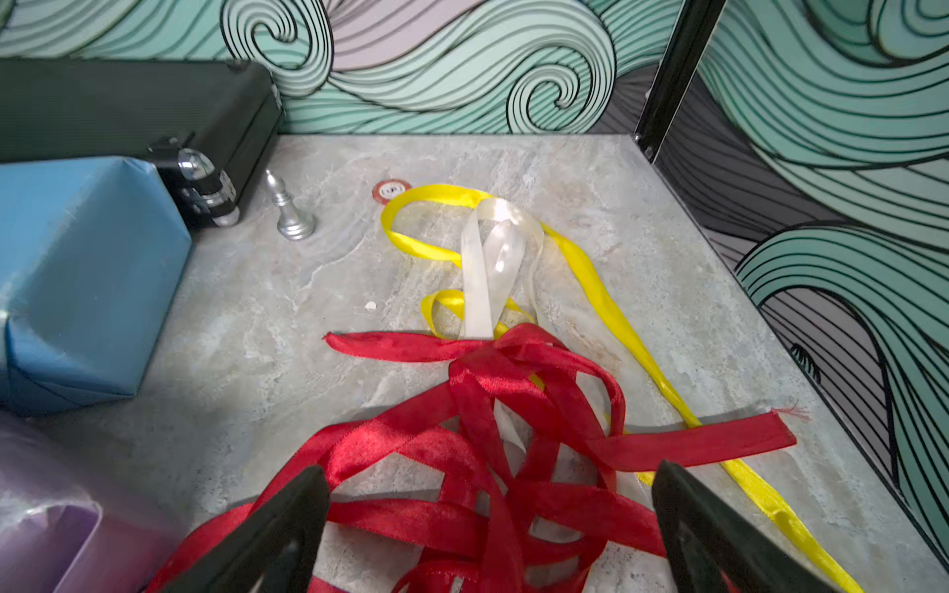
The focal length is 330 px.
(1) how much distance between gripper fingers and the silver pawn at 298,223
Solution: 27.8 cm
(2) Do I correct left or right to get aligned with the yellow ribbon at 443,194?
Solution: Left
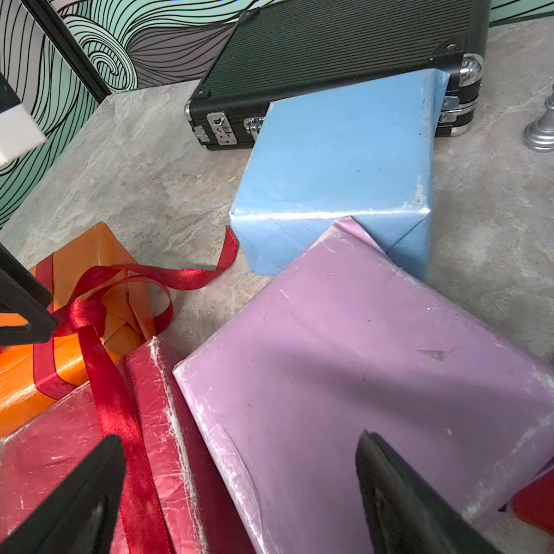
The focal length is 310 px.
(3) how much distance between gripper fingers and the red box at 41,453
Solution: 16.8 cm
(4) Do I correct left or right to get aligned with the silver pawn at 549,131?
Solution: Right
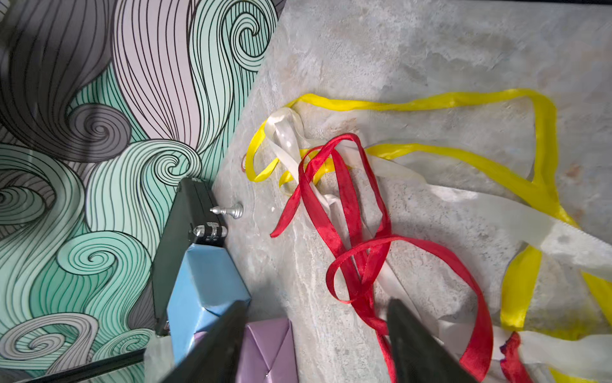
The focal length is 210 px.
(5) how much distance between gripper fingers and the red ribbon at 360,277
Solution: 15.5 cm
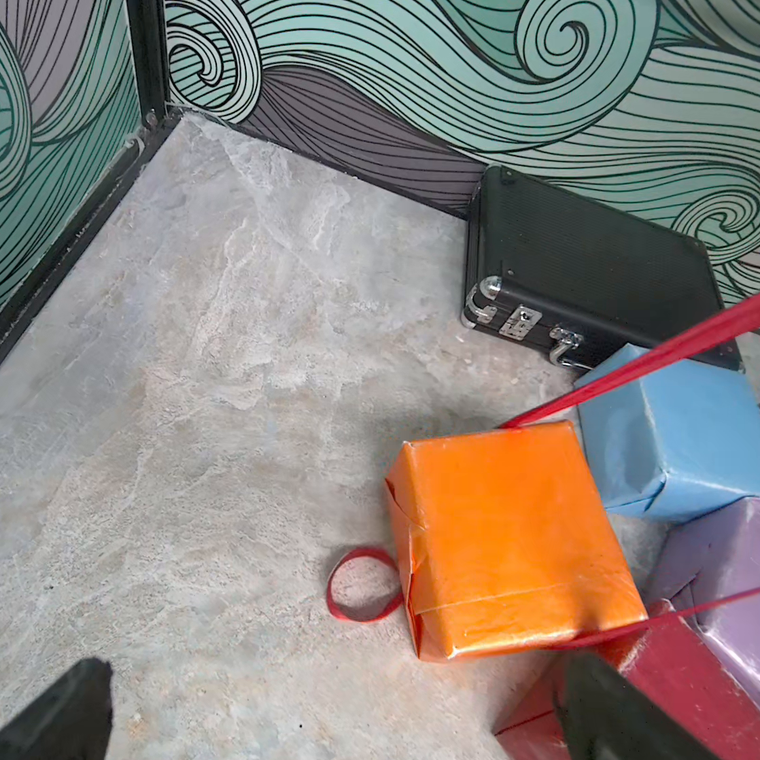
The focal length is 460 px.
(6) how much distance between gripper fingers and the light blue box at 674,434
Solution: 40.7 cm
